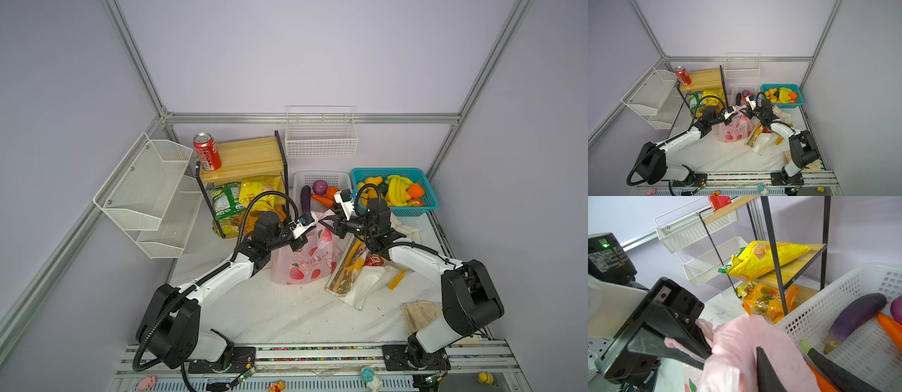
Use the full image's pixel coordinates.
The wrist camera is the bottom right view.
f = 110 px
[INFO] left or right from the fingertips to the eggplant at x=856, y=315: right
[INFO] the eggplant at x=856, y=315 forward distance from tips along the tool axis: 14.9 centimetres
